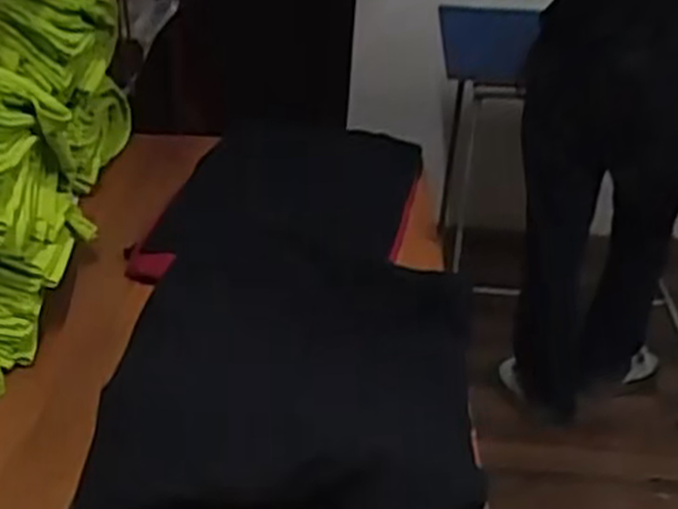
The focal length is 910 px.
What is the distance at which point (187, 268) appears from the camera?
1210 millimetres

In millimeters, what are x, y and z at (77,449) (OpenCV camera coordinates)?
(-330, 245, 1102)

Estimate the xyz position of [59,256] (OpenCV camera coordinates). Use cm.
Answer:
(-37.0, 0.2, 118.0)

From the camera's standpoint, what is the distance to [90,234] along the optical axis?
130.3cm

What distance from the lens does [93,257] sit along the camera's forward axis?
1294 mm

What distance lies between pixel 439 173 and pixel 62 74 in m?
1.198

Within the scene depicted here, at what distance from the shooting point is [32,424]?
1.066m

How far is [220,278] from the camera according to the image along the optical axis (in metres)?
1.254

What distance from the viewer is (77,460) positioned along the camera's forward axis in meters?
1.092

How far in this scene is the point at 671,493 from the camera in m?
2.158

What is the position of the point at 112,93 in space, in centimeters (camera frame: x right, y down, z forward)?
(-38.8, -27.3, 155.7)

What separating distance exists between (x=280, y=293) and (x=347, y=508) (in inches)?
26.34

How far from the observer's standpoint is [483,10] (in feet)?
8.751

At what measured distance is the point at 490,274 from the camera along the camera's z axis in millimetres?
2650
